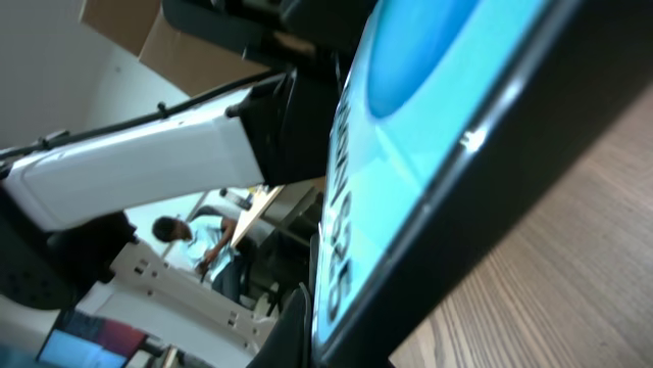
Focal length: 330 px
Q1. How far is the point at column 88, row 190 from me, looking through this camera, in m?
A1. 0.234m

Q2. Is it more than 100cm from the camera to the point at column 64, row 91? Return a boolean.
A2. true

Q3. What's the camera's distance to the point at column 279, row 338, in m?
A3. 0.064m

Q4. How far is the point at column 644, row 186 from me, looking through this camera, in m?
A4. 0.304m

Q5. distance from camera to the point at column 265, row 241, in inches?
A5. 111.7in

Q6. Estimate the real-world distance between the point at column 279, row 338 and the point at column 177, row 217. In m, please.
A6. 3.160m

